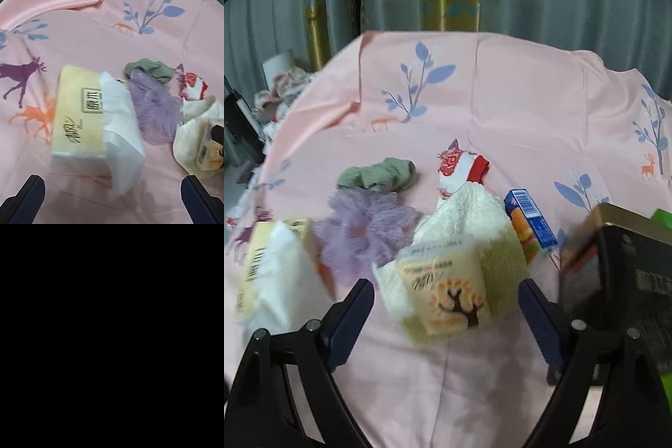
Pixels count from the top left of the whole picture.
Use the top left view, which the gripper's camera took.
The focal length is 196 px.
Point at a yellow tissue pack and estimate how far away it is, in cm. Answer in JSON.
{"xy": [77, 116], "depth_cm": 18.3}
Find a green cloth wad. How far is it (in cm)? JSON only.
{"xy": [152, 68], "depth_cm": 29.8}
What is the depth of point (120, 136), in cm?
18.4
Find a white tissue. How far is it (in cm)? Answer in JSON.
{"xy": [122, 129], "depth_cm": 19.0}
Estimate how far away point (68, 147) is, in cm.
16.5
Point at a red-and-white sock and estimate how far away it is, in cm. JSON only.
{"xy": [193, 86], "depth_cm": 35.6}
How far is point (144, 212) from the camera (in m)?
0.20
